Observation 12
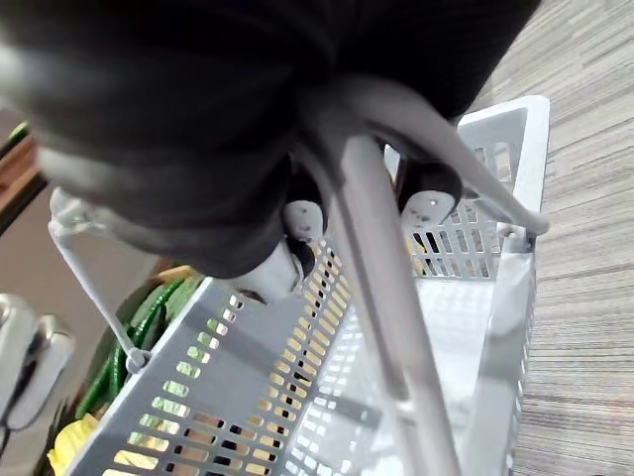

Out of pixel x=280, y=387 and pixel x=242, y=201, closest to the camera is pixel x=242, y=201.
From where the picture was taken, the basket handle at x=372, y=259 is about 7 cm away.
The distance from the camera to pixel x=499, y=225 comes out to 17 cm.
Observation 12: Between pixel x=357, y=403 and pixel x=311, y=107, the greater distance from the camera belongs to pixel x=357, y=403.
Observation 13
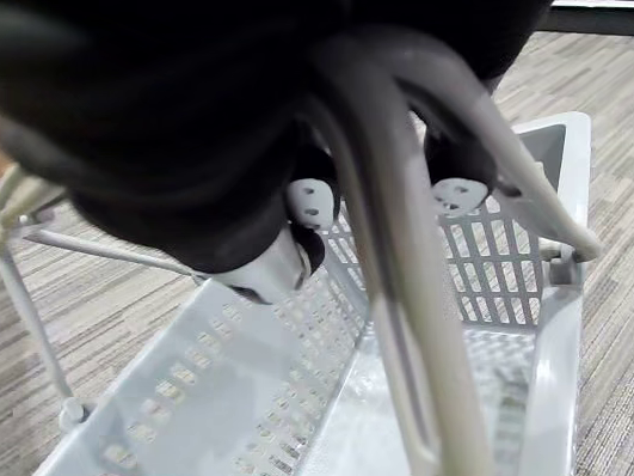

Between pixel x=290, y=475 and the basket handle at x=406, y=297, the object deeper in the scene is pixel x=290, y=475.
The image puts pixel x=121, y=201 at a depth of 7 cm.
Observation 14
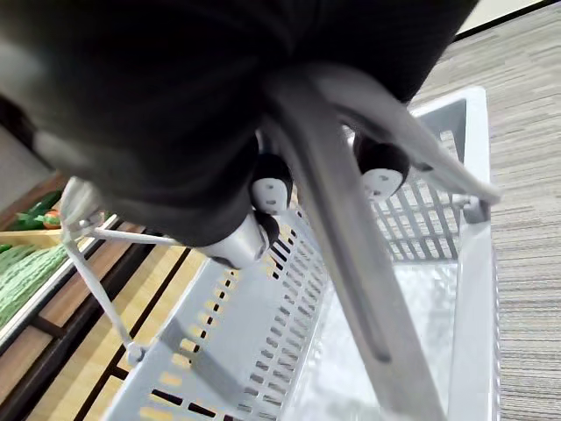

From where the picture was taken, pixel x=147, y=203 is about 7 cm away.
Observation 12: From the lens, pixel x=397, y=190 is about 9 cm away.
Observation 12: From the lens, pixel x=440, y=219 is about 10 cm away.
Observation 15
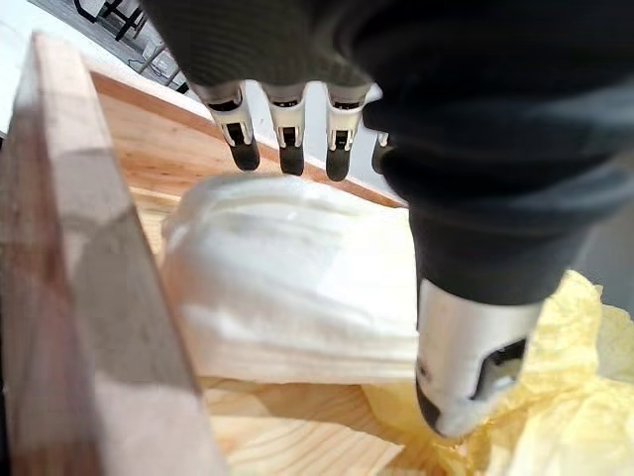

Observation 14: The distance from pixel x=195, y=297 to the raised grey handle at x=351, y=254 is 23 cm.
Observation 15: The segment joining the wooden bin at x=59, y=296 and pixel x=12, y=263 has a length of 5 cm.
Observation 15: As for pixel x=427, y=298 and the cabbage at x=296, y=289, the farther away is the cabbage at x=296, y=289.
